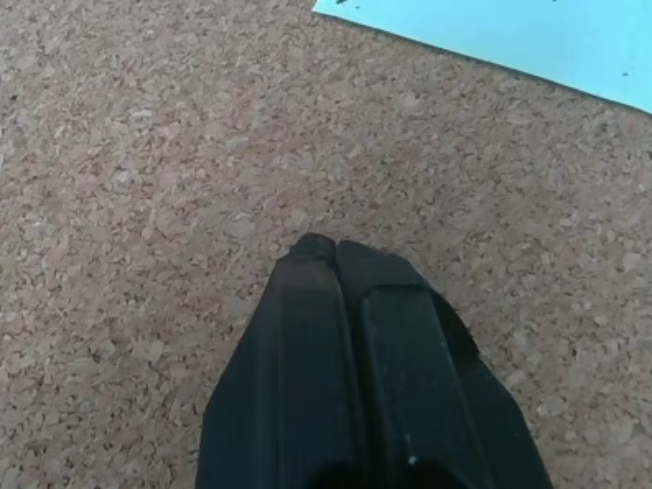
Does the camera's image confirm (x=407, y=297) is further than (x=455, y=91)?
No

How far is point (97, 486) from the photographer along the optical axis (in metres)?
0.098

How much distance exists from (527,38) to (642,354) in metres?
0.060

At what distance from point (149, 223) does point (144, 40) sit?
1.58 inches

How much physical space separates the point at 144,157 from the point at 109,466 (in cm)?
5.3

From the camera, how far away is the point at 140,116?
12.0 cm

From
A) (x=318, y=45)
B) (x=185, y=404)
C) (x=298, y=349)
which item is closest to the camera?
(x=298, y=349)

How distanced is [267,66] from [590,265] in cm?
6.7

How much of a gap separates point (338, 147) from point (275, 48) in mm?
25

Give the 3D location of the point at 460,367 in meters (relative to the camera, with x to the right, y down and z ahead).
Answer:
(0.014, 0.013, 0.070)

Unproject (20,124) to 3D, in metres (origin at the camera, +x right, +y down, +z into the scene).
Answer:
(-0.059, -0.023, 0.120)

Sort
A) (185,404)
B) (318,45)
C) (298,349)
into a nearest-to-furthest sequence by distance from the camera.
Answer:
1. (298,349)
2. (185,404)
3. (318,45)

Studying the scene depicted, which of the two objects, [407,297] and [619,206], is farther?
[619,206]

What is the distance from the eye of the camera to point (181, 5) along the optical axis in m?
0.129

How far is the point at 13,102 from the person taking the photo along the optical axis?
0.400 ft

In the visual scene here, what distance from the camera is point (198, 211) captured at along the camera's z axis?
0.369ft

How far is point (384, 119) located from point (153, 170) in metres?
0.043

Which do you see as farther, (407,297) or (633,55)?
(633,55)

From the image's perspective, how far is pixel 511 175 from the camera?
0.113 meters

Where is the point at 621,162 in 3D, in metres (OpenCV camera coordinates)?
(0.050, -0.014, 0.114)

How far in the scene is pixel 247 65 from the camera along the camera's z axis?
12.3cm

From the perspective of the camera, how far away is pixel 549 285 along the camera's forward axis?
107 mm

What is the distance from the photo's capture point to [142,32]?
0.127 meters
